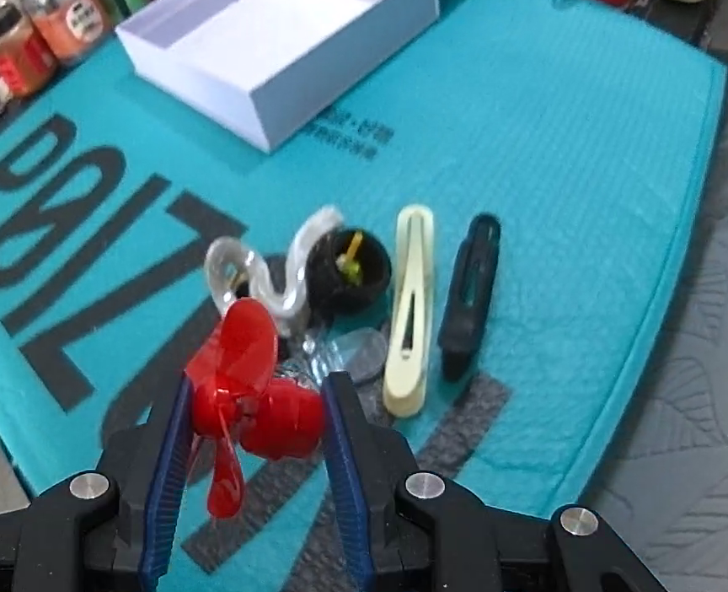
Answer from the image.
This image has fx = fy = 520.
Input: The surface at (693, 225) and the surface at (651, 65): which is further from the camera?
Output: the surface at (651, 65)
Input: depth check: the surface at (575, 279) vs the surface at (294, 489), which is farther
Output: the surface at (575, 279)
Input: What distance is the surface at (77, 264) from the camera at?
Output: about 34.5 cm
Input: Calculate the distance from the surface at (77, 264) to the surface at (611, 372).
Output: about 36.5 cm
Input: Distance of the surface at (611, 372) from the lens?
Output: about 26.0 cm
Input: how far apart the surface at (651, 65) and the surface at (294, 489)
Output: about 41.2 cm
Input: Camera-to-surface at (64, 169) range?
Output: about 40.1 cm
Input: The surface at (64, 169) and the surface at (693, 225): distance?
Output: about 50.7 cm
